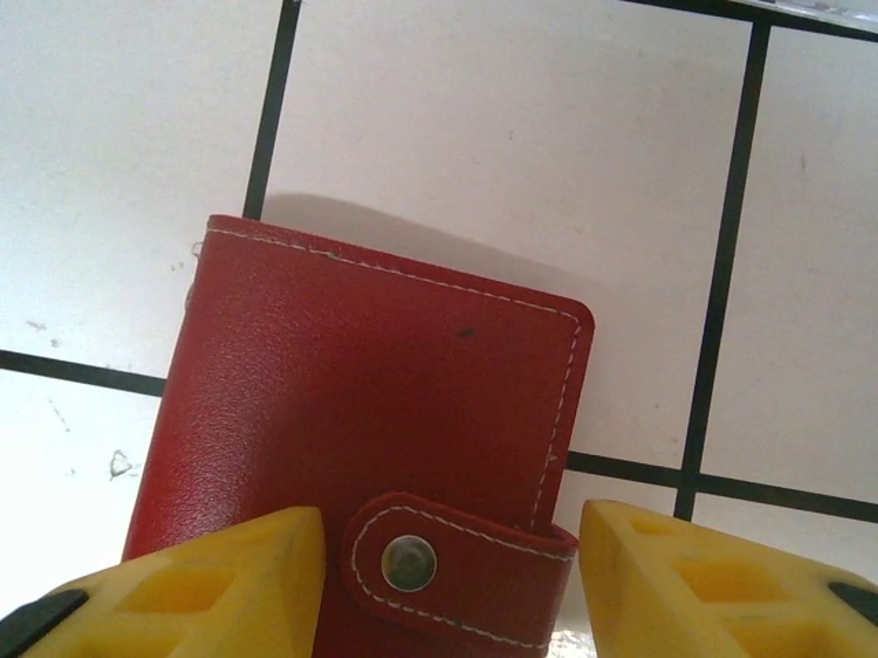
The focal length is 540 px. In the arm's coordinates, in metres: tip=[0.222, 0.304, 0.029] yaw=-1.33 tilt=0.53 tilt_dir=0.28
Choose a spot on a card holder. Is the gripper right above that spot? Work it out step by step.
Card holder: pixel (384, 398)
Spot straight below the gripper: (450, 534)
Error right in the image: about -0.011 m
Error up in the image: about 0.024 m
Image right, in the arm's axes = (cos(yaw), sin(yaw)) = (cos(-1.33), sin(-1.33)) = (0.238, -0.971)
Image up, in the arm's axes = (-sin(yaw), cos(yaw)) = (0.971, 0.238)
Move = error right * image right + error up * image up = -0.011 * (0.238, -0.971) + 0.024 * (0.971, 0.238) = (0.021, 0.016) m
Target = tip + move = (0.222, 0.304) + (0.021, 0.016) = (0.243, 0.320) m
Distance to move = sqrt(0.021^2 + 0.016^2) = 0.026 m
Lined up (within 0.02 m)? 0.026 >= 0.02, so no
